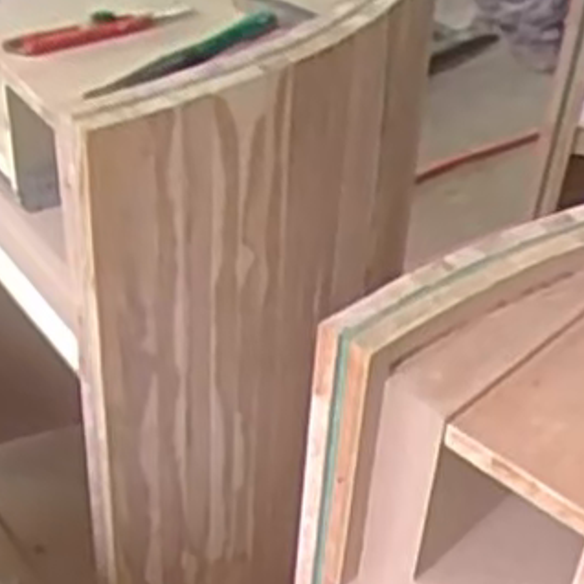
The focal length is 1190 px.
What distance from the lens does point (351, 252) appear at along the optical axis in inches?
55.77

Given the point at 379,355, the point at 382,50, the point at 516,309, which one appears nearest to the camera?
the point at 379,355

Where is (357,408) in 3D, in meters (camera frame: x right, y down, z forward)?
(0.044, 0.079, 0.796)

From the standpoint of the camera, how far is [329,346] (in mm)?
798

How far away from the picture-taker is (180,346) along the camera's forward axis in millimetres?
1204

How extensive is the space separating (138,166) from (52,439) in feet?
3.476

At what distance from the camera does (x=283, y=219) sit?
1260 mm

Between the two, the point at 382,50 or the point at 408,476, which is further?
the point at 382,50

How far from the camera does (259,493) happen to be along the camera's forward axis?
4.711 ft

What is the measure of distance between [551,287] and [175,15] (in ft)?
1.997

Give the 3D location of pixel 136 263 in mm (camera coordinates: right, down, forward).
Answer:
(-140, -25, 1094)

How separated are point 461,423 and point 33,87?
58.3 centimetres

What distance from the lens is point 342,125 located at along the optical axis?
128.3 centimetres

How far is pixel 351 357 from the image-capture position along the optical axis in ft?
2.542

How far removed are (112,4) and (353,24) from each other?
1.060ft

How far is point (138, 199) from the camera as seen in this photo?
41.69 inches

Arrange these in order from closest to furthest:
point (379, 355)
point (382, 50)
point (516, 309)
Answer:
point (379, 355)
point (516, 309)
point (382, 50)

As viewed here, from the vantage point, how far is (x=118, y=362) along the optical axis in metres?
1.145

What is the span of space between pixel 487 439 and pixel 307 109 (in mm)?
546

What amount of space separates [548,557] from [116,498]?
22.47 inches

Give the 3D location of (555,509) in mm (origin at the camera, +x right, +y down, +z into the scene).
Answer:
(163, 134, 719)
